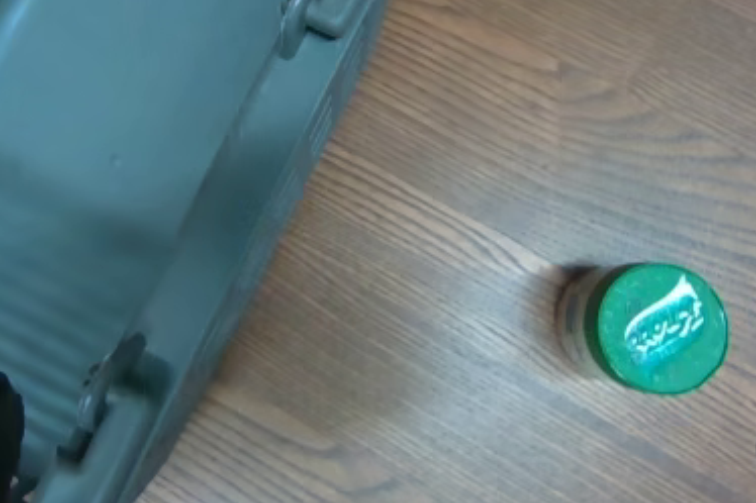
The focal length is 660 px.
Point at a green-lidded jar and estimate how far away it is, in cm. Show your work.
Position in the image: (639, 310)
Edge pixels: (643, 263), (643, 390)
Apparent span = 390 - 263 = 127 px
True span ~ 6.2 cm
Distance from the camera = focal length * true span / apparent span = 660 * 6.2 / 127 = 32.2 cm
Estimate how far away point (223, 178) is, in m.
0.150
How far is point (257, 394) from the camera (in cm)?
40.5
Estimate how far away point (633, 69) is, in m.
0.437
